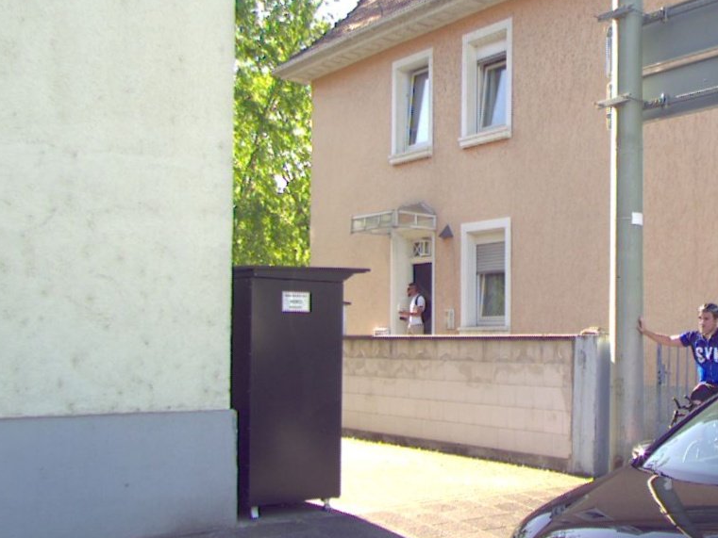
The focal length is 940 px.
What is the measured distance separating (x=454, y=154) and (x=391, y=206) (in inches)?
59.0

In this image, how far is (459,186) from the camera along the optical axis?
56.1 feet

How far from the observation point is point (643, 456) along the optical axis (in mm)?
4481

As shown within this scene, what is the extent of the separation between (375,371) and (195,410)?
613cm

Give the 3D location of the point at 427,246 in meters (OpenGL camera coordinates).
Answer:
(1.37, 0.41, -18.43)

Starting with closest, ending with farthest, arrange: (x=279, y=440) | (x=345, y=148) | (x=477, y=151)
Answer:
1. (x=279, y=440)
2. (x=477, y=151)
3. (x=345, y=148)

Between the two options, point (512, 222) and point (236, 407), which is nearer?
point (236, 407)

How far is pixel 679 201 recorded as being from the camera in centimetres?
1296

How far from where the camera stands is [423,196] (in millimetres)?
18004

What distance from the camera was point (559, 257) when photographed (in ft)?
48.8

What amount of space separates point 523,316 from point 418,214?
3.43 metres

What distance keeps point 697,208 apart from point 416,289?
6.50 meters

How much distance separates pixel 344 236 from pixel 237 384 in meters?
12.7

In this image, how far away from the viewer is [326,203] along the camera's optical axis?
20.9 metres

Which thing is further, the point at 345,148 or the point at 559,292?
the point at 345,148

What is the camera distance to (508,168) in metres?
16.0

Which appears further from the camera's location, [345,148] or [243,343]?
[345,148]

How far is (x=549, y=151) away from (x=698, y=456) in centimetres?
1124

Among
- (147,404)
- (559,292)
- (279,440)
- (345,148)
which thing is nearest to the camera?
(147,404)

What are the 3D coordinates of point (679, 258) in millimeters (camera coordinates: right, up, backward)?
(4534, 148, -12909)

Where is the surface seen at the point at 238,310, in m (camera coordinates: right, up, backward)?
(-0.95, -0.33, -7.69)

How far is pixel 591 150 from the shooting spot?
14.4 m

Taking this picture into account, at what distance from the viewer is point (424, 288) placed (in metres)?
20.4
